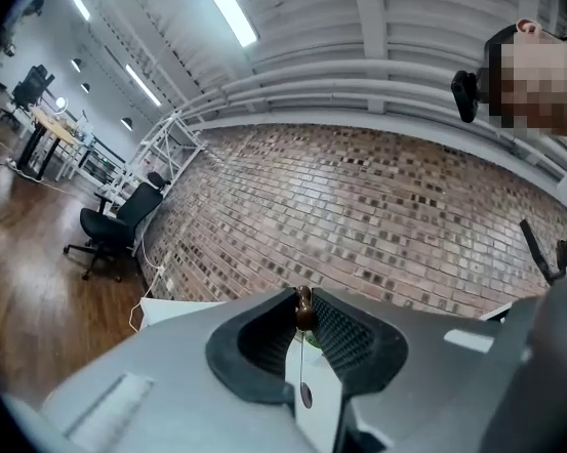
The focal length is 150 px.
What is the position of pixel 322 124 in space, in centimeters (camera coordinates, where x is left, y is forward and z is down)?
(-36.2, 129.3, -99.2)

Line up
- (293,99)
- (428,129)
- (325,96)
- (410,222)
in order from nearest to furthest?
(410,222) < (428,129) < (325,96) < (293,99)

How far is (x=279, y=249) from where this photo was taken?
96.7 cm

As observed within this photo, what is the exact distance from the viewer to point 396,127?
0.96 metres

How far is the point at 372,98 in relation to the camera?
91.4 cm

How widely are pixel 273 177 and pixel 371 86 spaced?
3.609ft

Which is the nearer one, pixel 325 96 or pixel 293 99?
pixel 325 96

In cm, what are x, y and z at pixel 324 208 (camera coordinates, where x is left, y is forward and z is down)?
(-25.9, 95.2, -11.3)

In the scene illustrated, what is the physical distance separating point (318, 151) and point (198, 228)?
1262mm

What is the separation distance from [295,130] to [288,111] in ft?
1.77

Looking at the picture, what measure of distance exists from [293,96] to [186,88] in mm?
2497

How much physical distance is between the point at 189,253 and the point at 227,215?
497 millimetres

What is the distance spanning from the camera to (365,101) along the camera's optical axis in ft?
3.94

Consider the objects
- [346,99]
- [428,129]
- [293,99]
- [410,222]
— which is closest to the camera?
[410,222]

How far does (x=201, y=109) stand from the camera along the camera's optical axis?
229.3cm

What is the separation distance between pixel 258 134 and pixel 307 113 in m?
0.60

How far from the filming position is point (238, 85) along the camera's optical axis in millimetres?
1530

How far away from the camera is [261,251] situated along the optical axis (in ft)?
3.31

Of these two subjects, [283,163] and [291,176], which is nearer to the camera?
[291,176]

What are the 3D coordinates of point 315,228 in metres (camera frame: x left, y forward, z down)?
(-0.192, 0.927, 0.010)

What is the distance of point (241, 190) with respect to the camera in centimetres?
132.4

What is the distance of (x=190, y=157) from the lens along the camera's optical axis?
6.627 feet

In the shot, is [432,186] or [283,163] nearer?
[432,186]
